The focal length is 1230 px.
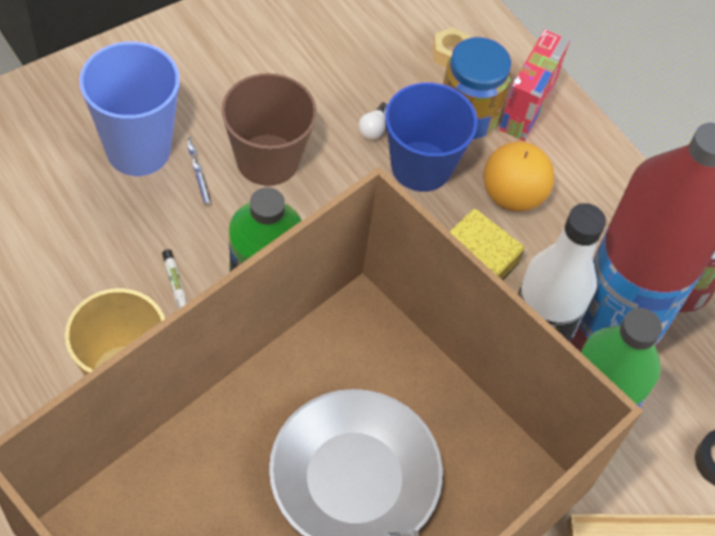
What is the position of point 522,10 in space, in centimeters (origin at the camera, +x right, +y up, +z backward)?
(30.6, 47.7, -226.0)

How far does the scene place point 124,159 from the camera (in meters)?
1.195

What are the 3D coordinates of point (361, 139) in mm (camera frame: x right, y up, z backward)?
(4, 133, -1270)

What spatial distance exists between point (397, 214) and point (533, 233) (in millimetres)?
222

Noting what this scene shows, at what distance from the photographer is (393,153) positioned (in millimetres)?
1206

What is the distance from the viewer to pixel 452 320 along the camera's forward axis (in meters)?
1.094

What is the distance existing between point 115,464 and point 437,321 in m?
0.312

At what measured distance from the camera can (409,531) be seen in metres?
1.027

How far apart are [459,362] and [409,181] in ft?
0.663

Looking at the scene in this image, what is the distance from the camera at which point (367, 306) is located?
1167mm

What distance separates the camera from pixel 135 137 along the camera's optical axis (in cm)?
115.5

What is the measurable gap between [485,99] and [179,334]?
0.422 m

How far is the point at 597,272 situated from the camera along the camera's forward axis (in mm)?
1066

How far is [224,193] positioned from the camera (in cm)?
122.3

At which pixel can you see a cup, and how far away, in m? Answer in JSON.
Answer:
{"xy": [268, 123], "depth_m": 1.247}
